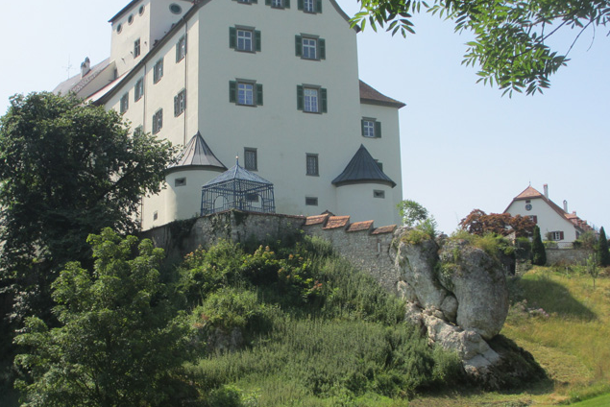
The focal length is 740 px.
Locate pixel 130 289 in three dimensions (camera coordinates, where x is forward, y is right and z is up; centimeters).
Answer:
(1886, -448, -220)

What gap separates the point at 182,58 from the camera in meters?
36.8

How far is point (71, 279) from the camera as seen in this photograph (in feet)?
63.1

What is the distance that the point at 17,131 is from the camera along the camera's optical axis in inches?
1212

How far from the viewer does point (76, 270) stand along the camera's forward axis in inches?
797

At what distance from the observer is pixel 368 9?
7883mm

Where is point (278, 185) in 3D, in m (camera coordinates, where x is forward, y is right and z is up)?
(35.84, -1.32, 0.87)

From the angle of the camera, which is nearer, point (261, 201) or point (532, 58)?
point (532, 58)

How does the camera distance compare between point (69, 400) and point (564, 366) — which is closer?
point (69, 400)

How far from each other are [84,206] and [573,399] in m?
20.6

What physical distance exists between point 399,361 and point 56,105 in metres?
19.7

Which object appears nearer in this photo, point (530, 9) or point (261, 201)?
point (530, 9)

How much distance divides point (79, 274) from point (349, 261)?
989 cm

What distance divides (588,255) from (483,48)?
1332 inches

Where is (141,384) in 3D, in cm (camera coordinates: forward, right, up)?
(1778, -392, -434)

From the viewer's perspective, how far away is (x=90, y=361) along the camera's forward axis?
18.0 m

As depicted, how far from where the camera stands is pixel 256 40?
119 ft

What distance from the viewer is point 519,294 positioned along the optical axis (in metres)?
28.6

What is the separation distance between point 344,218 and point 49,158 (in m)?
13.0

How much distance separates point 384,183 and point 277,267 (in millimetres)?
12135

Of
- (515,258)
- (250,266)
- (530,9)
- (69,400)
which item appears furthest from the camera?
(515,258)

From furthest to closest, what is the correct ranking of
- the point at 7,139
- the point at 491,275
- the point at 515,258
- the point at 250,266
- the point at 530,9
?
the point at 515,258
the point at 7,139
the point at 250,266
the point at 491,275
the point at 530,9

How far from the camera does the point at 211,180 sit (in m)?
32.7
